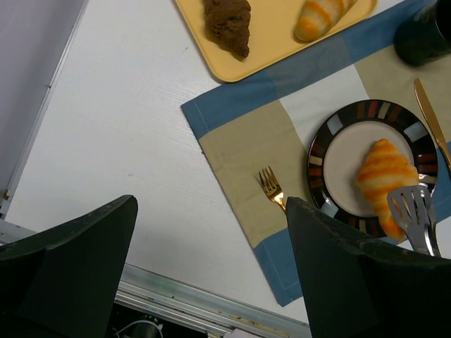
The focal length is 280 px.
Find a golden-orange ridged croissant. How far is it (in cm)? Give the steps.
Pixel: (387, 170)
Endpoints: (369, 202), (417, 175)
Size in pixels = sqrt((417 - 369)^2 + (202 - 175)^2) = 55 px
Actual size: about 7.8 cm
Depth = focal length * actual size / size in pixels = 280 * 7.8 / 55 = 39.7 cm
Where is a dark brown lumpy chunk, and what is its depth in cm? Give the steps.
Pixel: (227, 17)
Endpoints: (206, 28), (248, 28)
Size in pixels = 248 - 206 = 42 px
Actual size: about 6.3 cm
Depth = focal length * actual size / size in pixels = 280 * 6.3 / 42 = 42.0 cm
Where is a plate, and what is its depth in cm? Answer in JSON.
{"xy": [343, 141], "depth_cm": 45.1}
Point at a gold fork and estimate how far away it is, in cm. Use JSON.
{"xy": [271, 188], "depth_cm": 45.0}
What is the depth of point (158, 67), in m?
0.44
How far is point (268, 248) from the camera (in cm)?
45.3
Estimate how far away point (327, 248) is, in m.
0.10
